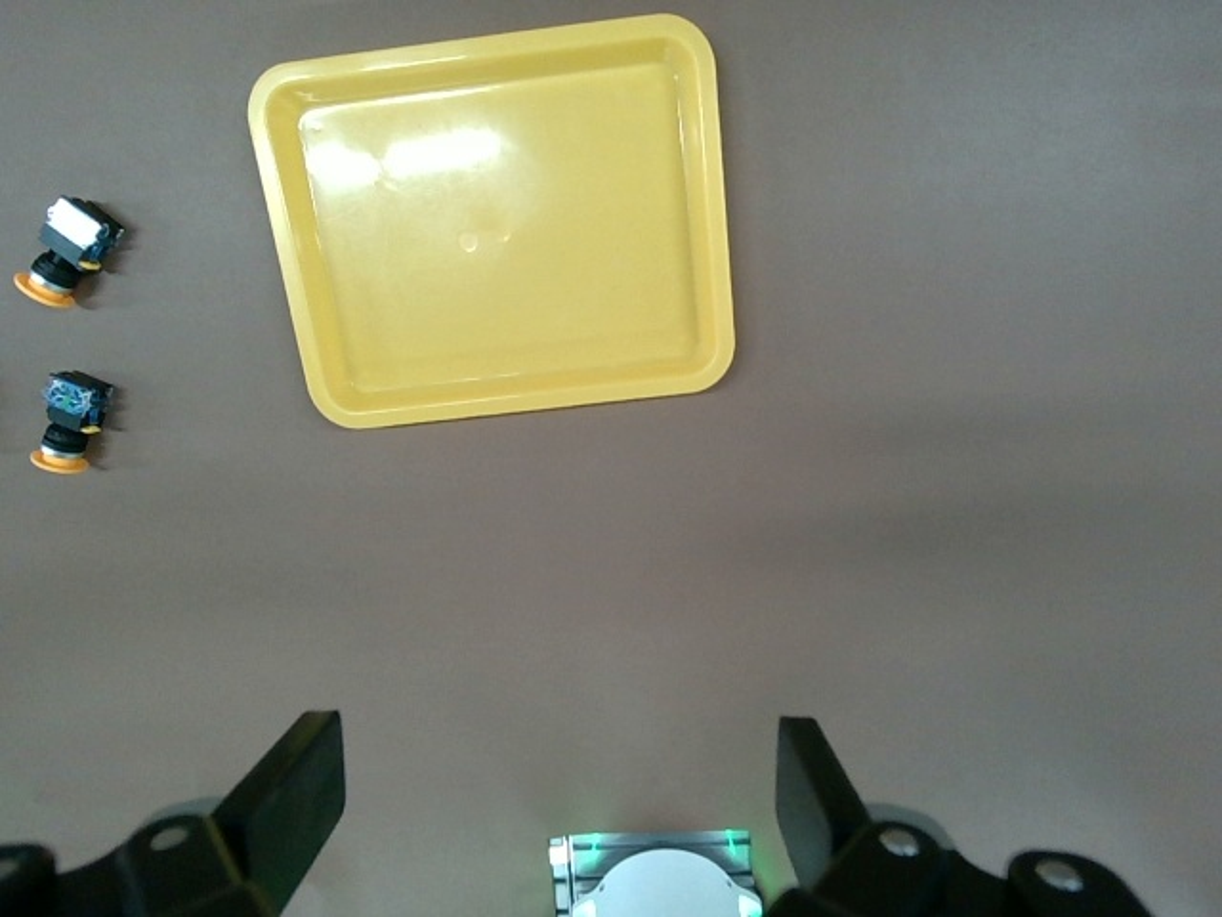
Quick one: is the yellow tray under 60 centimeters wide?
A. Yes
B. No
A
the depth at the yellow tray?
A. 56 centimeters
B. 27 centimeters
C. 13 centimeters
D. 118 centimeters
A
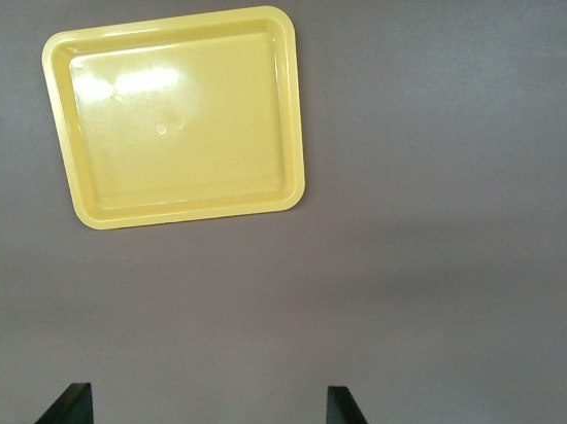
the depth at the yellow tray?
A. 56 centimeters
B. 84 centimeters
A
